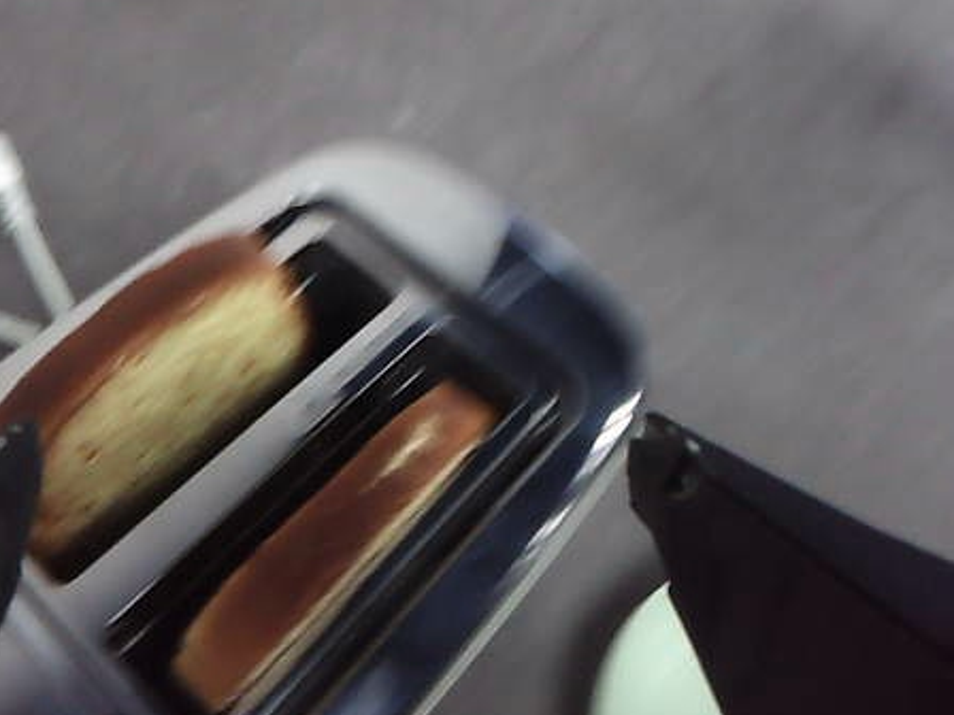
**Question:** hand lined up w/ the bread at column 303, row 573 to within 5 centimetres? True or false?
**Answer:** false

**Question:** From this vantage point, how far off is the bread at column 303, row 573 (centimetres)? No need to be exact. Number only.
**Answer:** 25

